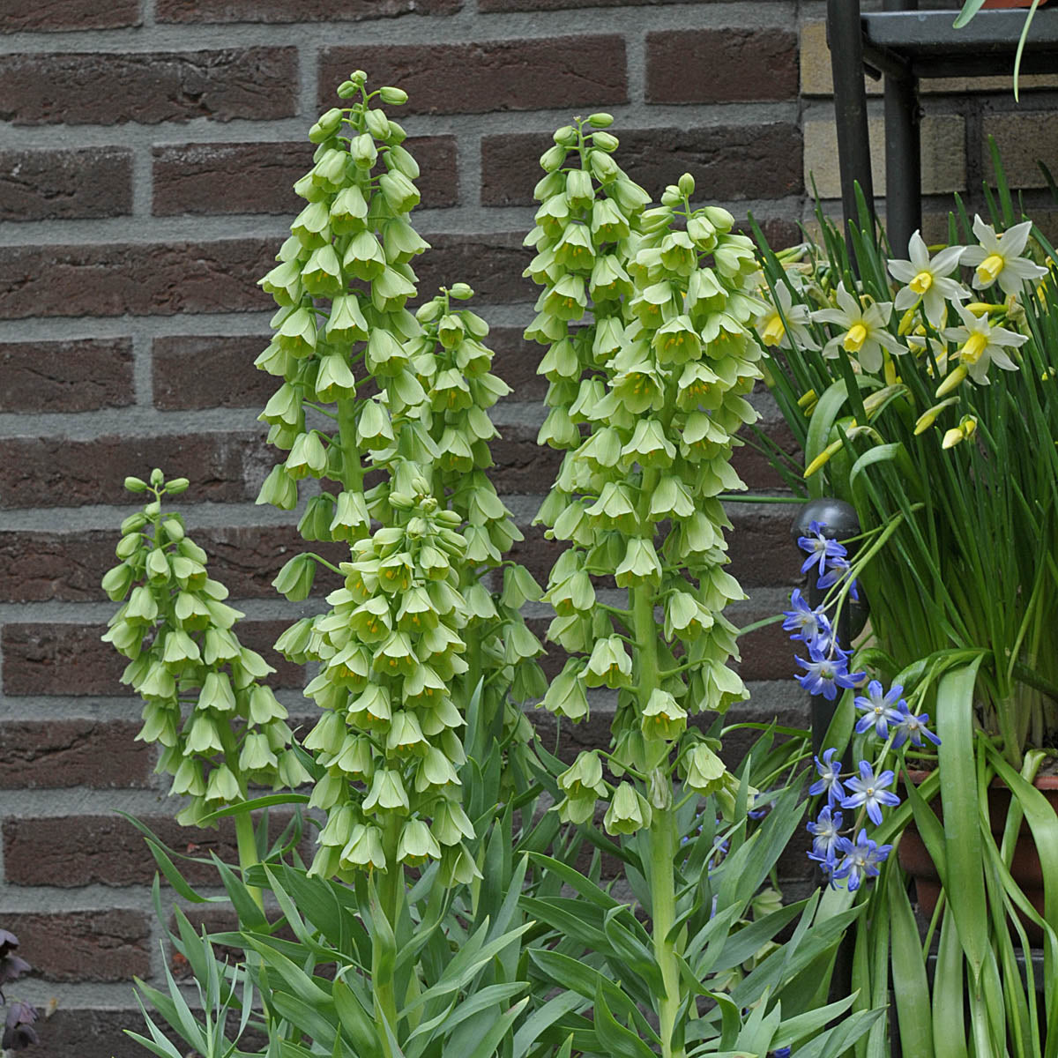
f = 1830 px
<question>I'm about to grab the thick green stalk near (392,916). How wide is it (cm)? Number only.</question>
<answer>1.1</answer>
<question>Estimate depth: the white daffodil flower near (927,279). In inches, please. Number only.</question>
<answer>39.1</answer>
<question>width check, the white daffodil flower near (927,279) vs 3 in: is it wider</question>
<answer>No</answer>
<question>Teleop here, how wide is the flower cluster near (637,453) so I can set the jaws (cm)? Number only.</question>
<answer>10.0</answer>
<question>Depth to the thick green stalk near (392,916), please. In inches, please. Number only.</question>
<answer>36.3</answer>
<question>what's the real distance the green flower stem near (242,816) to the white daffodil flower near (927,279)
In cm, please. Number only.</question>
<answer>49.0</answer>
